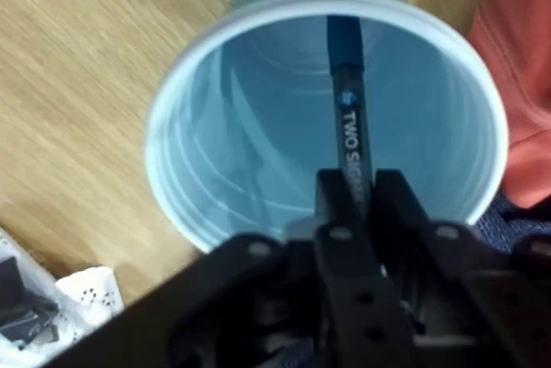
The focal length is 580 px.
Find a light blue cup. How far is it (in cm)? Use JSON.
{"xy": [243, 123], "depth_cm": 20.7}
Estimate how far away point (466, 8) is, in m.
0.247
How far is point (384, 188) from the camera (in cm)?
15.6
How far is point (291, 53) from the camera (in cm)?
24.5
